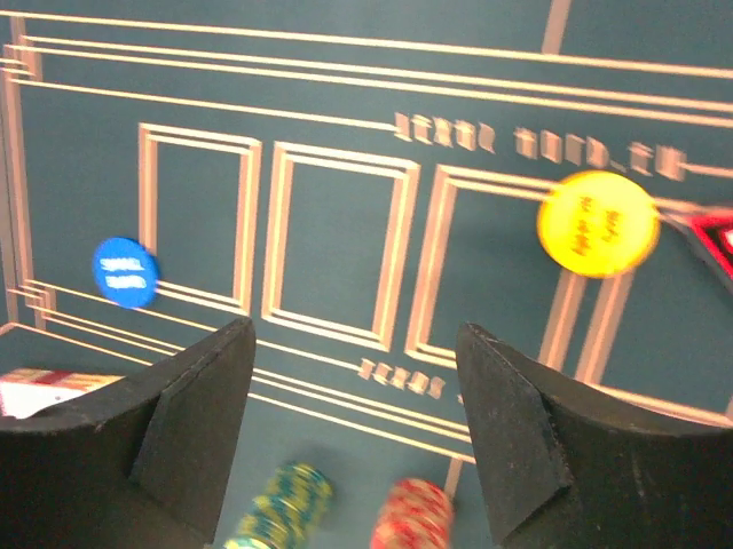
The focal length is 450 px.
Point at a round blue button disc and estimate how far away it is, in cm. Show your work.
Location: (126, 271)
Edge pixels: (125, 238), (125, 307)
Apparent span = 307 − 238 = 69 px
Real span ≈ 4.8 cm
Depth = focal length × real span ÷ apparent span = 450 × 4.8 ÷ 69 = 31.3 cm
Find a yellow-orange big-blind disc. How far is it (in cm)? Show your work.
Location: (597, 220)
Edge pixels: (559, 185), (637, 263)
Apparent span = √((637 − 559)² + (263 − 185)²) = 110 px
Real span ≈ 5.3 cm
Depth = focal length × real span ÷ apparent span = 450 × 5.3 ÷ 110 = 21.7 cm
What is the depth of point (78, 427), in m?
0.06
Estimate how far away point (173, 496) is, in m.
0.09
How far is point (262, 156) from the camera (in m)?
0.26
